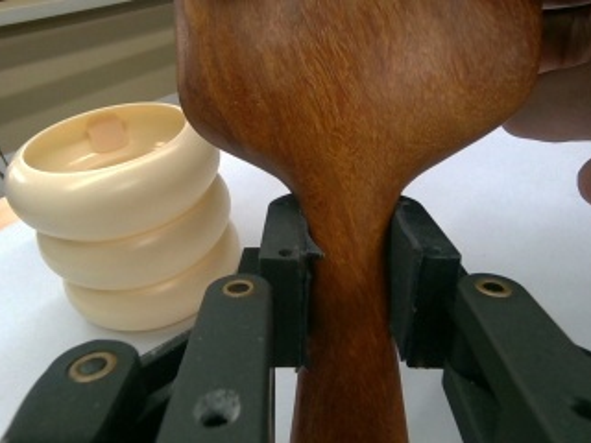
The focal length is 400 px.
Say the depth of pixel (453, 50). (Unit: cm) Digits only.
Answer:
7.4
Say the depth of pixel (403, 93). (Unit: cm) Digits only.
Answer:
7.5
If I'm looking through this camera, how far away is pixel (191, 58)? (Unit: cm) Digits only.
Answer:
8.1
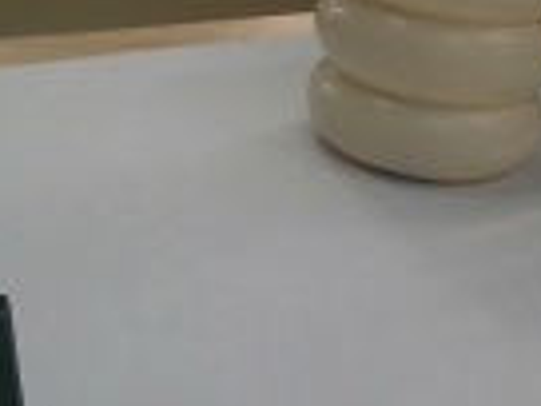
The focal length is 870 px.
Say the depth of pixel (312, 224). (Unit: cm) Digits only.
Answer:
31.7
Say the depth of pixel (499, 17). (Unit: cm) Digits only.
Answer:
32.1
If I'm looking through this camera, how far away is pixel (85, 109)? (Unit: cm) Digits only.
Answer:
39.7
